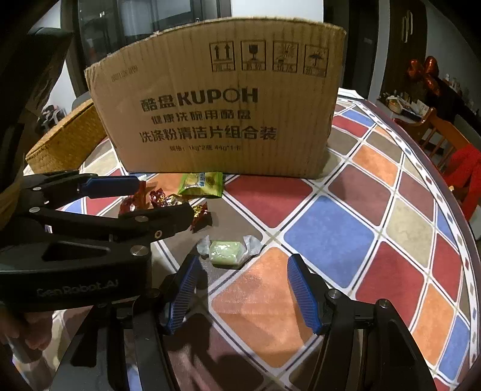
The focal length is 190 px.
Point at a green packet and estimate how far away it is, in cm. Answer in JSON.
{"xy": [199, 183], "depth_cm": 17.2}
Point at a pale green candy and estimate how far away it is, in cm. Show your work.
Position in the image: (222, 253)
Edges: (209, 252), (242, 253)
Span in the image = sqrt((242 - 209)^2 + (253 - 252)^2) = 33 px
Actual span ≈ 2.5 cm
Distance = focal length * actual span / span in the image = 190 * 2.5 / 33 = 14.4 cm
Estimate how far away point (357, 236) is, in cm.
14.2
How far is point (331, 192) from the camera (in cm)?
17.5
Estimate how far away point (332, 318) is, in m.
0.06
